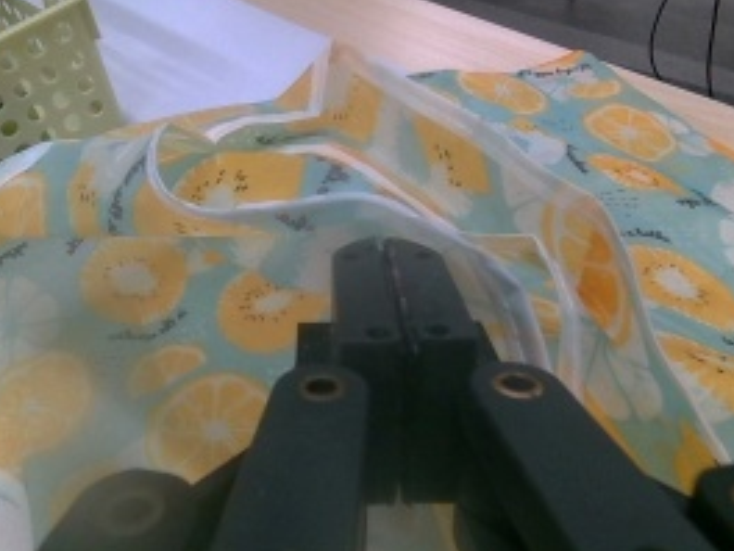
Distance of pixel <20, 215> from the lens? 20.3 cm
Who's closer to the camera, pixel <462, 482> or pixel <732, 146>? pixel <462, 482>
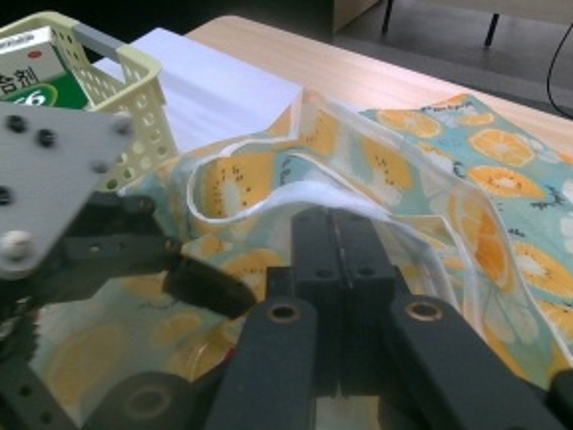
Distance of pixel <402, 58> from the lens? 162.3 cm
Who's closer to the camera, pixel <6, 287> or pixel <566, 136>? pixel <6, 287>
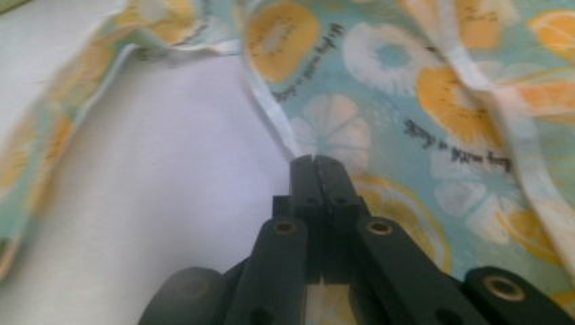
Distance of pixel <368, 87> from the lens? 12.4 cm
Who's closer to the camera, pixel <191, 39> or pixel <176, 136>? pixel <176, 136>
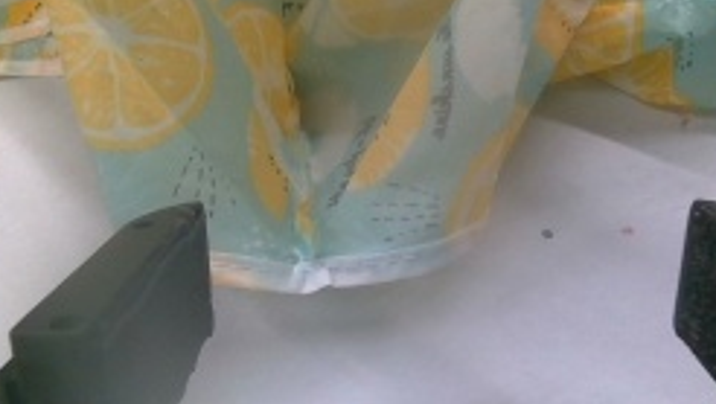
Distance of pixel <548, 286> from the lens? 16.4 cm
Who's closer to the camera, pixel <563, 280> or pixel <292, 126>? pixel <563, 280>
